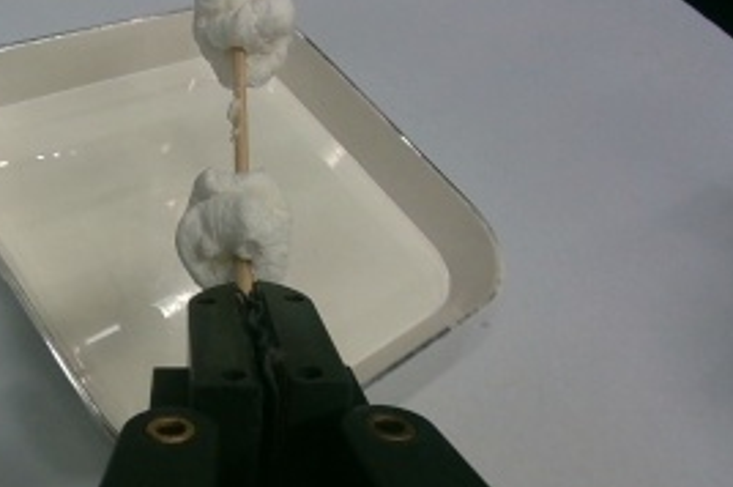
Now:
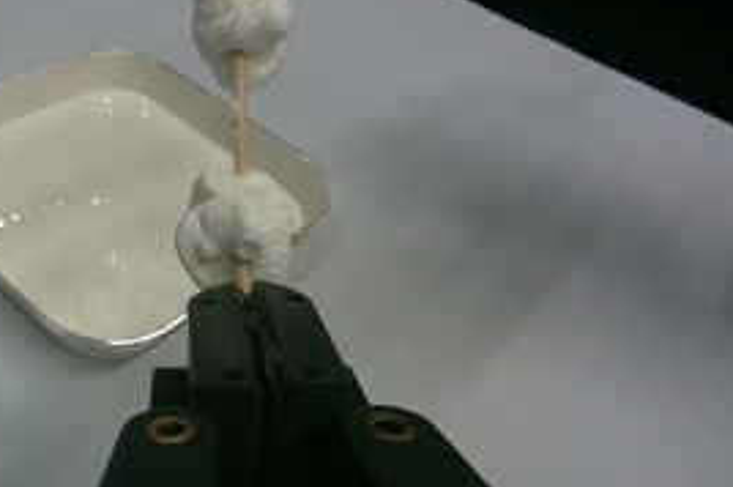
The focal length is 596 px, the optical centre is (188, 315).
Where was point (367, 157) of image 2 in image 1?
[538, 206]
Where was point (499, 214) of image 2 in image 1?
[696, 319]
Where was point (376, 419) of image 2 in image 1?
on the gripper
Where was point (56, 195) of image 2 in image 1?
[138, 201]
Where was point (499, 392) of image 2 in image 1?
out of view
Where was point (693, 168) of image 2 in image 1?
out of view
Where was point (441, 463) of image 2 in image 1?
on the gripper
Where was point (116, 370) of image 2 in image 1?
hidden
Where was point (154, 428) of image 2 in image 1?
on the gripper
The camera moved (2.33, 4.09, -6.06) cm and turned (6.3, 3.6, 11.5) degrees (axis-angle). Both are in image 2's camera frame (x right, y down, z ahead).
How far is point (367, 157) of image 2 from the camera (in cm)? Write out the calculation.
Same point in image 1: (538, 206)
Lens distortion: small
Without the rotation = (538, 206) rotated by (-6.3, -3.6, -11.5) degrees = (463, 215)
Parallax in x = 463 - 367 = 96 px
Pixels from centre = 463 - 188 = 275 px
Depth = (focal length * move right - pixels from centre * move ahead) / parallax = (596 * 2.33 - 275 * (-6.06)) / 96 = (1388.68 - (-1666.5)) / 96 = 3055.18 / 96 = 31.8 cm
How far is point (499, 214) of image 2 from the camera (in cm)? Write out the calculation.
Same point in image 1: (696, 319)
Lens distortion: small
Without the rotation = (696, 319) rotated by (-6.3, -3.6, -11.5) degrees = (631, 290)
Parallax in x = 631 - 499 = 132 px
Pixels from centre = 631 - 188 = 443 px
Depth = (focal length * move right - pixels from centre * move ahead) / parallax = (596 * 2.33 - 443 * (-6.06)) / 132 = (1388.68 - (-2684.58)) / 132 = 4073.26 / 132 = 30.9 cm
